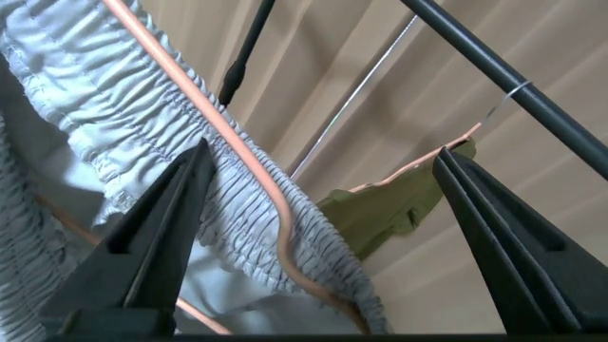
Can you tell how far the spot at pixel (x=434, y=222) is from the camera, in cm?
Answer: ~77.8 centimeters
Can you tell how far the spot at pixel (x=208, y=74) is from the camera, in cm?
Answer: ~98.7 centimeters
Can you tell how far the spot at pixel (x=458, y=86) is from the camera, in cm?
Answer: ~59.5 centimeters
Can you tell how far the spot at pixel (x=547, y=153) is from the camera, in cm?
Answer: ~57.7 centimeters
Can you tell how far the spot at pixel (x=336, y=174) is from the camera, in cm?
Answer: ~85.0 centimeters
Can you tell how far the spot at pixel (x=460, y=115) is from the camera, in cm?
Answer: ~61.7 centimeters
